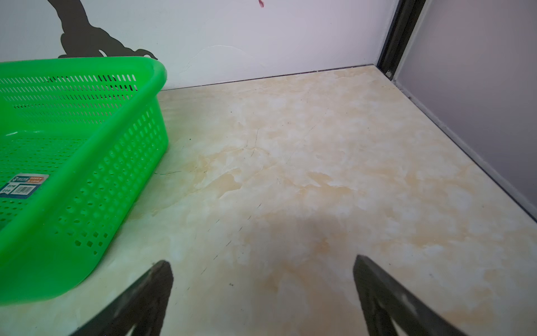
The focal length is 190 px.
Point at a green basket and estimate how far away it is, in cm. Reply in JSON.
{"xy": [82, 130], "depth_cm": 30.2}
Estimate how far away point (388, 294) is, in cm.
7.0
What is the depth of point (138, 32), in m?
0.362
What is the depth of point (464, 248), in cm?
16.3
